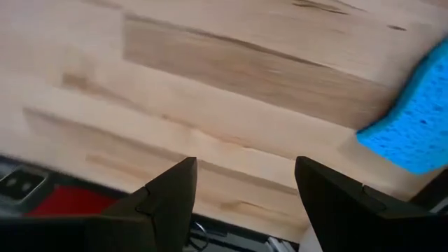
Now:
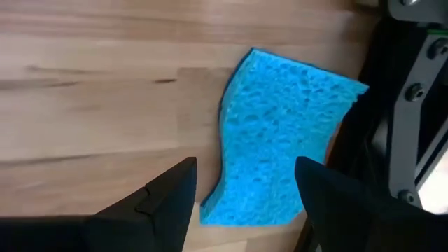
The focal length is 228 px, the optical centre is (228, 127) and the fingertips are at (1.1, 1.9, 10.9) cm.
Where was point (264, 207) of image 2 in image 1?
[412, 148]
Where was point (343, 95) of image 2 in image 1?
out of view
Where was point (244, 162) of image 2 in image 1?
[423, 103]
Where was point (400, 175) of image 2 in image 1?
out of view
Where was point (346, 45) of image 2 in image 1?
out of view
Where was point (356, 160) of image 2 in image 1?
out of view
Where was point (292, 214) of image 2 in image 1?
[428, 167]
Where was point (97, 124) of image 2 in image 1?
[338, 45]
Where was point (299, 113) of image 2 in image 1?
out of view
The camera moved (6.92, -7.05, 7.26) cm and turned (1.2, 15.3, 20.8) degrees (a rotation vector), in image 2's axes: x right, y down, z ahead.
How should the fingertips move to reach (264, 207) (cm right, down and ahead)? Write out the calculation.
In image 1: (412, 148)
Lens distortion: small
Without the rotation = (412, 148) rotated by (-1.2, -15.3, -20.8) degrees = (326, 102)
Shift in y = 102 - 207 = -105 px
Pixels from centre = 102 - 127 = -25 px
Depth = (focal length × move down - pixels from centre × move ahead) / shift = (228 × (-7.05) - (-25) × 7.26) / (-105) = (-1607.4 - (-181.5)) / (-105) = -1425.9 / (-105) = 13.6 cm
Right of the camera = (x - centre x) × depth / focal length = (264 - 228) × 13.6 / 228 = 2.1 cm
Down from the camera = (y - centre y) × depth / focal length = (207 - 127) × 13.6 / 228 = 4.8 cm
From the fingertips = (right, down, depth) - fingertips = (2.1, 4.8, 13.6) - (1.1, 1.9, 10.9) = (1.0, 2.9, 2.7) cm
Between the fingers? no
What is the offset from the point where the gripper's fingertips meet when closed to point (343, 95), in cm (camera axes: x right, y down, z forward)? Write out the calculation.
In image 1: out of view, so can't triangulate
Depth ≈ 11.6 cm
Right of the camera = (x - centre x) × depth / focal length = (343 - 228) × 11.6 / 228 = 5.9 cm
Down from the camera = (y - centre y) × depth / focal length = (95 - 127) × 11.6 / 228 = -1.6 cm
From the fingertips = (right, down, depth) - fingertips = (5.9, -1.6, 11.6) - (1.1, 1.9, 10.9) = (4.8, -3.5, 0.7) cm
Between the fingers? no
